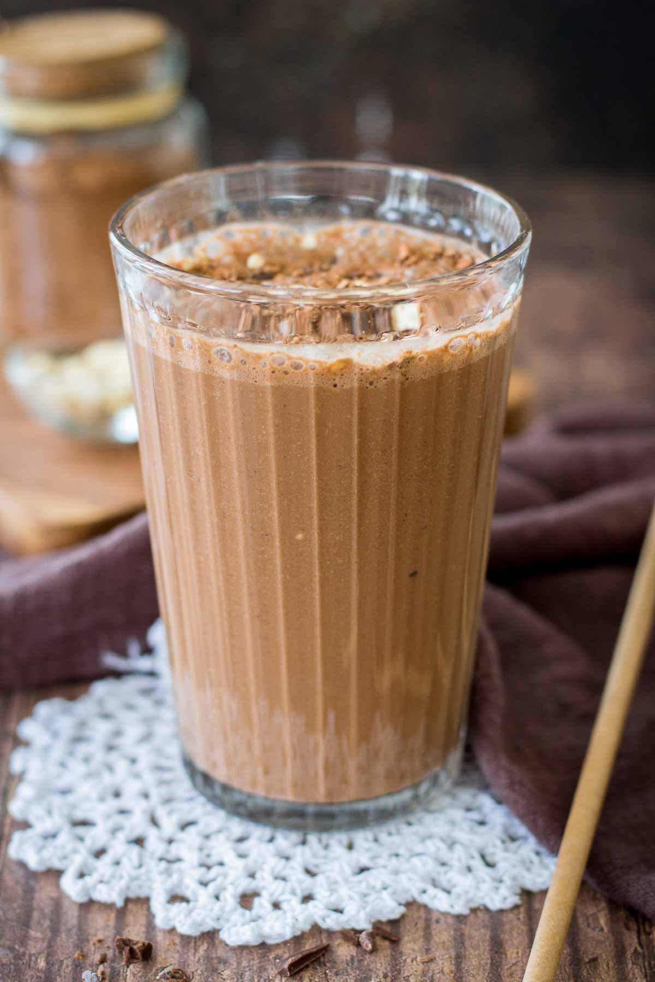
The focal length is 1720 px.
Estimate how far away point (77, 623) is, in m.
0.427
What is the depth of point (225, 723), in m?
0.376
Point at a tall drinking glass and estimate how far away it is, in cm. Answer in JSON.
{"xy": [317, 481], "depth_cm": 33.7}
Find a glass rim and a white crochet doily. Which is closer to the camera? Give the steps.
Glass rim: pixel (303, 289), depth ~ 31.9 cm
White crochet doily: pixel (221, 856), depth ~ 36.8 cm
Depths: 31.9 < 36.8
Closer: glass rim
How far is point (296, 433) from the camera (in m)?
0.333
